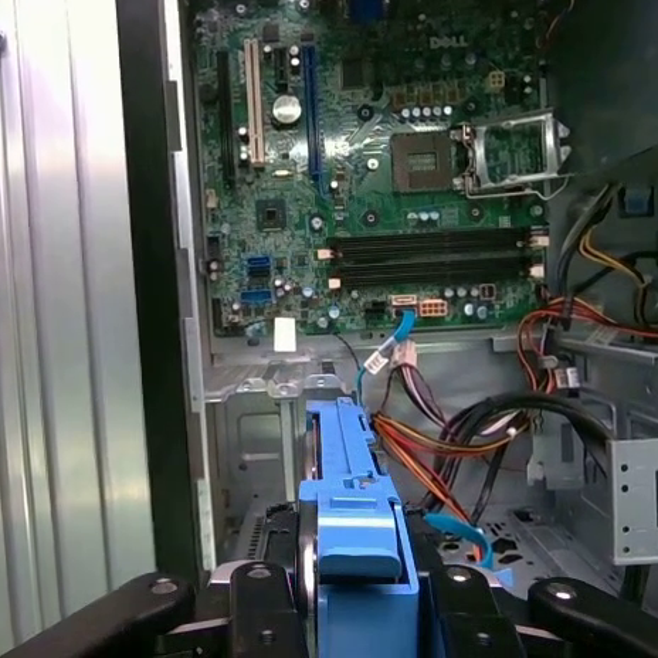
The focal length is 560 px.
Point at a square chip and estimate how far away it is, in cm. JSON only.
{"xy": [421, 155], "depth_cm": 39.5}
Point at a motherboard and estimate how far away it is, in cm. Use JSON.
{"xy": [349, 212], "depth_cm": 39.9}
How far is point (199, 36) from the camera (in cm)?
39.3
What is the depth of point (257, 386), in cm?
27.1
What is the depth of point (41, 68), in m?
0.418
